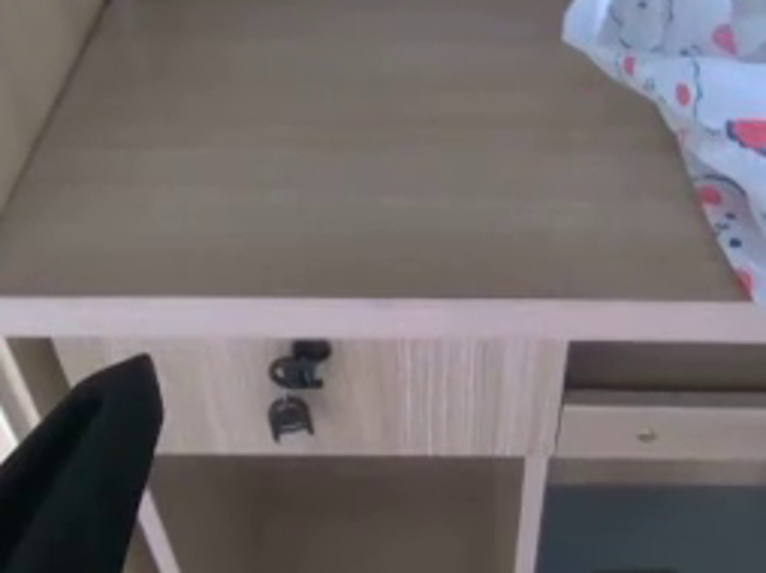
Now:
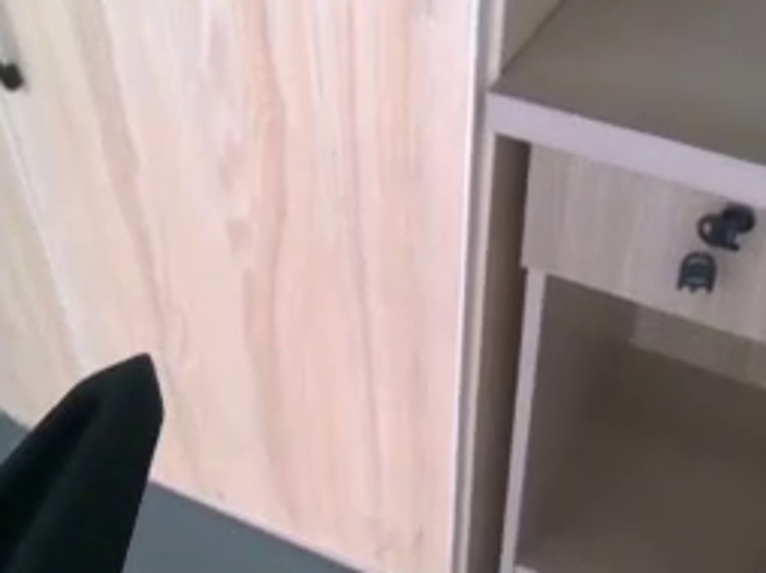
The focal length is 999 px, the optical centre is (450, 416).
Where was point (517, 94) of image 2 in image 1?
[4, 291]
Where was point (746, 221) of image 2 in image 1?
[321, 352]
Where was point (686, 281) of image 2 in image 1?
[281, 429]
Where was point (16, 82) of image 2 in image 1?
out of view
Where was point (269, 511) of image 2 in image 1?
out of view
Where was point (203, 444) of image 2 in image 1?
out of view
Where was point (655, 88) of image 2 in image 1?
[169, 230]
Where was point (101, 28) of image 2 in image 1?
out of view
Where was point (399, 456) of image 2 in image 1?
out of view
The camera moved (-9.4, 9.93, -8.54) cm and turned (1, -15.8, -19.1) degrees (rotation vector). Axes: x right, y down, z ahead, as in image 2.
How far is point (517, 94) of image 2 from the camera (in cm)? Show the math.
In image 1: (4, 291)
Lens distortion: small
Corrected for the turn = (4, 291) rotated by (-1, 15.8, 19.1) degrees = (357, 232)
Parallax in x = 357 − 517 = -160 px
Pixels from centre = 357 − 450 = -93 px
Depth = (focal length × move right − pixels from centre × move ahead) / parallax = (999 × (-9.4) − (-93) × (-8.54)) / (-160) = (-9390.6 − 794.22) / (-160) = -10184.82 / (-160) = 63.7 cm
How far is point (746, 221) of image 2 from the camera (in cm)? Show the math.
In image 1: (321, 352)
Lens distortion: small
Corrected for the turn = (321, 352) rotated by (-1, 15.8, 19.1) degrees = (619, 376)
Parallax in y = 376 − 221 = 155 px
Pixels from centre = 376 − 416 = -40 px
Depth = (focal length × move down − pixels from centre × move ahead) / parallax = (999 × 9.93 − (-40) × (-8.54)) / 155 = (9920.07 − 341.6) / 155 = 9578.47 / 155 = 61.8 cm
